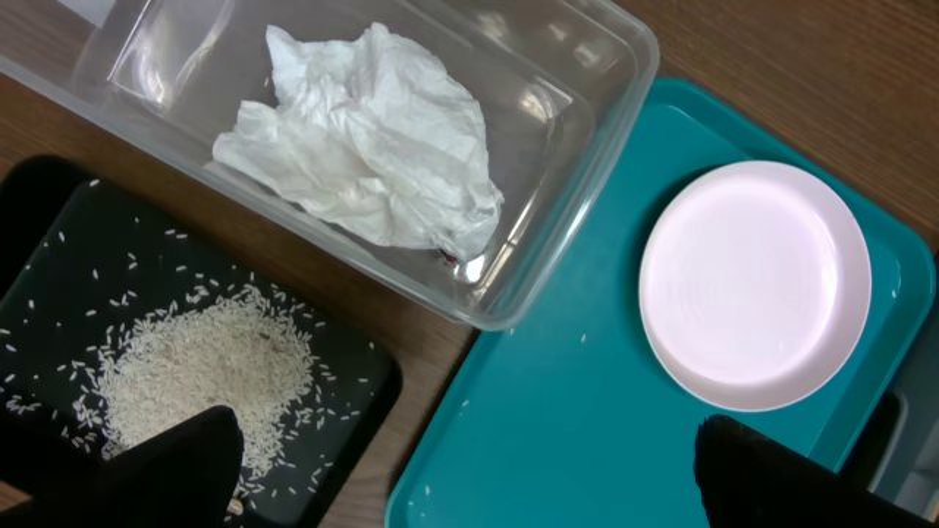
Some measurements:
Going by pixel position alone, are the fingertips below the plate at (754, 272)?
Yes.
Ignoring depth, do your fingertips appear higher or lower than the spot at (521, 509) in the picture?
Higher.
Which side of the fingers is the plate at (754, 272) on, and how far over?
Right by 22.4 cm.
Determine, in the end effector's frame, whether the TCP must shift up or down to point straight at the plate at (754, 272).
Down.
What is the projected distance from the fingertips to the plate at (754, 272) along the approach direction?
26.3 cm.
